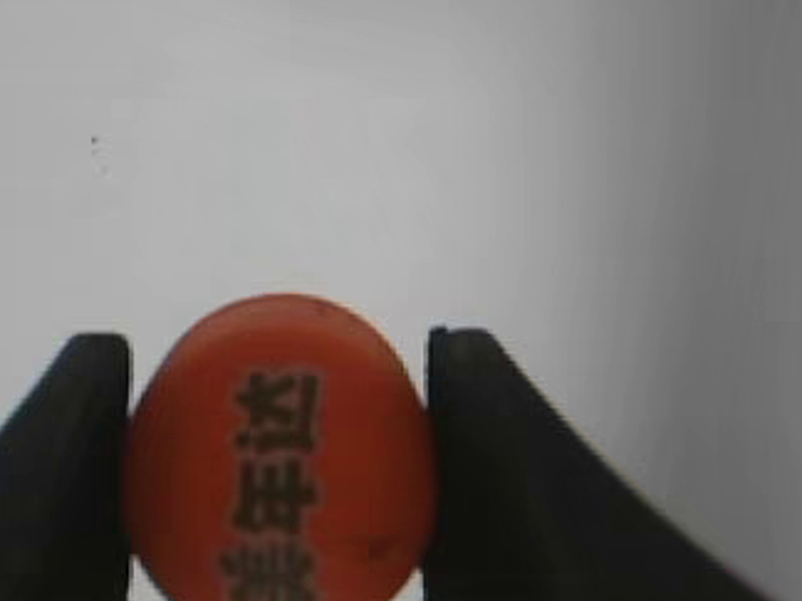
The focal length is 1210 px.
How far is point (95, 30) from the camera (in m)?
0.25
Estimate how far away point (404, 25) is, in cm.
23.9
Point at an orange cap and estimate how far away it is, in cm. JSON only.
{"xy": [278, 471], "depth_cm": 10.0}
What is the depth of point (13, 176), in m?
0.26
